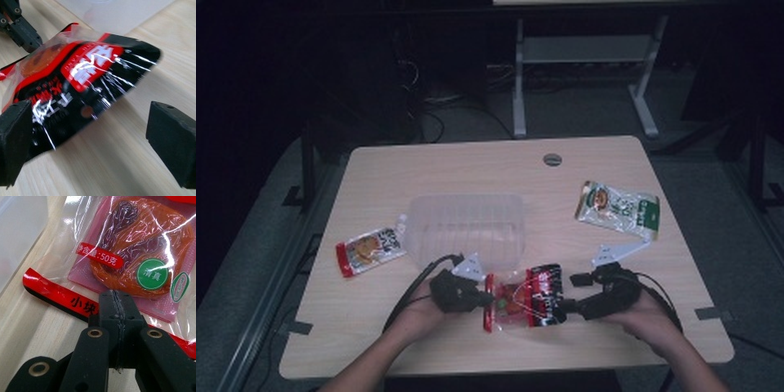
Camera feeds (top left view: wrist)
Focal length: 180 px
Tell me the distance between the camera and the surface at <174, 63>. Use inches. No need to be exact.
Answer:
7 in.
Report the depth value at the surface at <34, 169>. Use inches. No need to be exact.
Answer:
6 in.
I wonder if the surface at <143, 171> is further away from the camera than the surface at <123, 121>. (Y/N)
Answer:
N.
